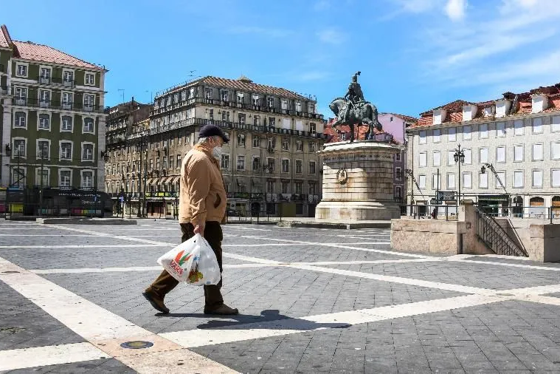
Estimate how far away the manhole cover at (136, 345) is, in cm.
493.8
